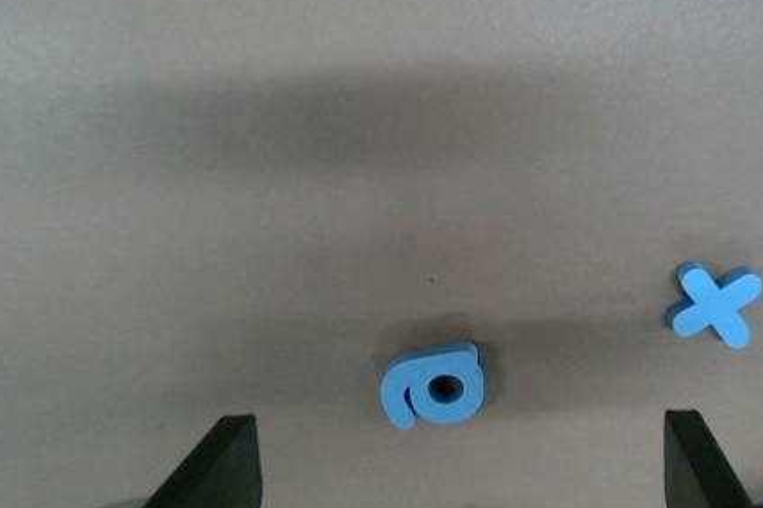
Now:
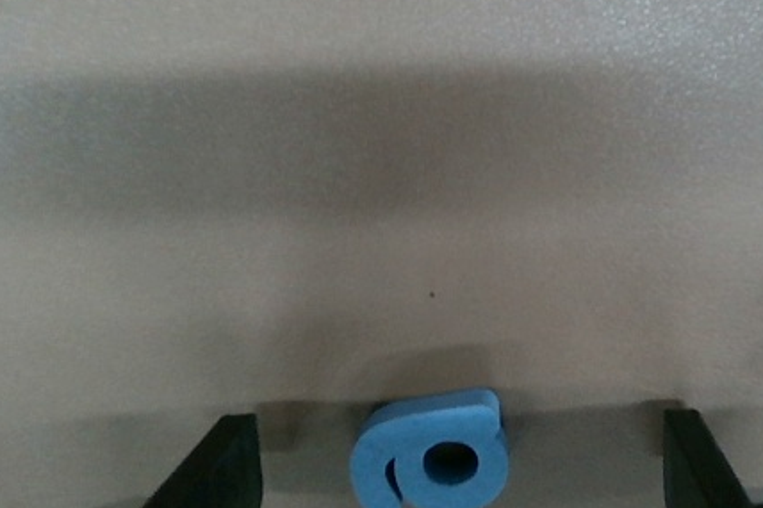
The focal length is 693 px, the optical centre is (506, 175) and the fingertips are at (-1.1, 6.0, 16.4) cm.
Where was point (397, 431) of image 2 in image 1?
[409, 369]
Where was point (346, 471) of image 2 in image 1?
[378, 396]
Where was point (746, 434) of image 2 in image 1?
[641, 368]
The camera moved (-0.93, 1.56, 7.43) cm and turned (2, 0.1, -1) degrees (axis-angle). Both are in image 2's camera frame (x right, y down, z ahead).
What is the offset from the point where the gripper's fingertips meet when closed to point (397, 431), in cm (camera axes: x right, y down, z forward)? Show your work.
In image 1: (409, 369)
Lens distortion: small
Corrected for the turn = (409, 369) rotated by (-2, -0.1, 1) degrees = (403, 394)
Shift in y = 394 − 431 = -37 px
Pixels from centre = 394 − 175 = 219 px
Depth = (focal length × move down − pixels from centre × move ahead) / shift = (693 × 1.56 − 219 × 7.43) / (-37) = (1081.08 − 1627.17) / (-37) = -546.09 / (-37) = 14.8 cm
Right of the camera = (x − centre x) × depth / focal length = (397 − 506) × 14.8 / 693 = -2.3 cm
Down from the camera = (y − centre y) × depth / focal length = (431 − 175) × 14.8 / 693 = 5.5 cm
From the fingertips = (right, down, depth) − fingertips = (-2.3, 5.5, 14.8) − (-1.1, 6.0, 16.4) = (-1.2, -0.5, -1.6) cm
Between the fingers? yes
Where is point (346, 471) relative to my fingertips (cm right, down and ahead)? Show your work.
In image 1: (378, 396)
Lens distortion: small
Corrected for the turn = (378, 396) rotated by (-2, -0.1, 1) degrees = (371, 421)
Shift in y = 421 − 471 = -50 px
Pixels from centre = 421 − 175 = 246 px
Depth = (focal length × move down − pixels from centre × move ahead) / shift = (693 × 1.56 − 246 × 7.43) / (-50) = (1081.08 − 1827.78) / (-50) = -746.7 / (-50) = 14.9 cm
Right of the camera = (x − centre x) × depth / focal length = (346 − 506) × 14.9 / 693 = -3.4 cm
Down from the camera = (y − centre y) × depth / focal length = (471 − 175) × 14.9 / 693 = 6.4 cm
From the fingertips = (right, down, depth) − fingertips = (-3.4, 6.4, 14.9) − (-1.1, 6.0, 16.4) = (-2.3, 0.4, -1.5) cm
Between the fingers? maybe
